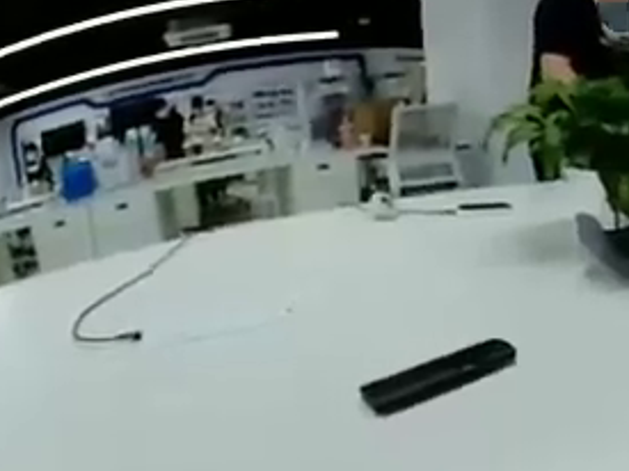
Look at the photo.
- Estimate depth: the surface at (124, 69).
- 4.56 m
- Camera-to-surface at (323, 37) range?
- 4.70 m
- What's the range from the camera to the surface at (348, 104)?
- 3.36 m
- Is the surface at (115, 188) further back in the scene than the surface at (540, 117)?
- yep
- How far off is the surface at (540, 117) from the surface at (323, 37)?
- 4.41 m
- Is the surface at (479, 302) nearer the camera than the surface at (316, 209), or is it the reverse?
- the surface at (479, 302)
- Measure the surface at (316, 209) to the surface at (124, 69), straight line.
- 3.11 m
